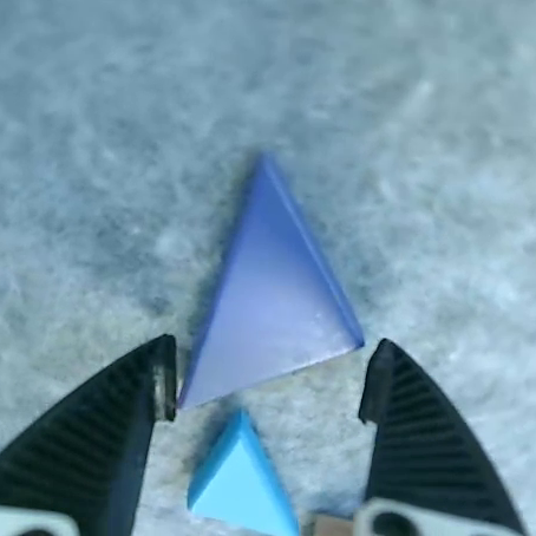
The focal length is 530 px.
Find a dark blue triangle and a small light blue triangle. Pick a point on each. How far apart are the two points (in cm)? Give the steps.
Dark blue triangle: at (279, 294), depth ≈ 11.5 cm
Small light blue triangle: at (237, 483), depth ≈ 13.7 cm
Gap across the image ≈ 5.1 cm
Depth gap = 13.7 − 11.5 = 2.2 cm
Distance = √(gap across the image² + depth gap²) = √(5.1² + 2.2²) = 5.6 cm
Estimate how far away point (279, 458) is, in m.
0.14
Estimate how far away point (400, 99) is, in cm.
10.0
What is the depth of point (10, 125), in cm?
10.6
